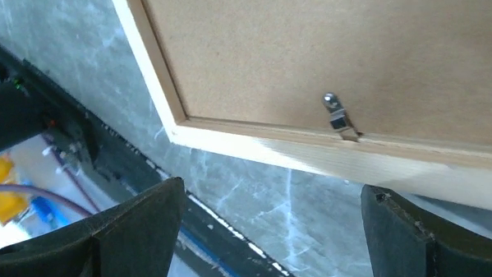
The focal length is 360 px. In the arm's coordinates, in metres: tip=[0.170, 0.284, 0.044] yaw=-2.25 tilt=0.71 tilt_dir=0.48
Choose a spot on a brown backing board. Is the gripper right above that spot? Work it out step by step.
Brown backing board: pixel (462, 39)
Where the gripper would land: (298, 165)
Gap right in the picture ≈ 0.052 m
Gap up in the picture ≈ 0.066 m
Picture right, in the arm's axes = (cos(yaw), sin(yaw)) = (cos(-2.25), sin(-2.25)) = (-0.628, -0.778)
Picture up, in the arm's axes = (-sin(yaw), cos(yaw)) = (0.778, -0.628)
Move = gap right × picture right + gap up × picture up = 0.052 × (-0.628, -0.778) + 0.066 × (0.778, -0.628) = (0.019, -0.082) m
Target = tip + move = (0.170, 0.284) + (0.019, -0.082) = (0.189, 0.202) m
Length of the move = √(0.019² + (-0.082)²) = 0.084 m
Lined up (within 0.02 m)? 0.084 ≥ 0.02, so no
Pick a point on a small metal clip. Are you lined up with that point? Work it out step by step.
Small metal clip: pixel (339, 120)
Where the gripper would land: (298, 165)
Gap right in the picture ≈ 0.016 m
Gap up in the picture ≈ 0.027 m
Picture right, in the arm's axes = (cos(yaw), sin(yaw)) = (cos(-2.25), sin(-2.25)) = (-0.628, -0.778)
Picture up, in the arm's axes = (-sin(yaw), cos(yaw)) = (0.778, -0.628)
Move = gap right × picture right + gap up × picture up = 0.016 × (-0.628, -0.778) + 0.027 × (0.778, -0.628) = (0.011, -0.029) m
Target = tip + move = (0.170, 0.284) + (0.011, -0.029) = (0.181, 0.255) m
Length of the move = √(0.011² + (-0.029)²) = 0.031 m
Lined up (within 0.02 m)? 0.031 ≥ 0.02, so no
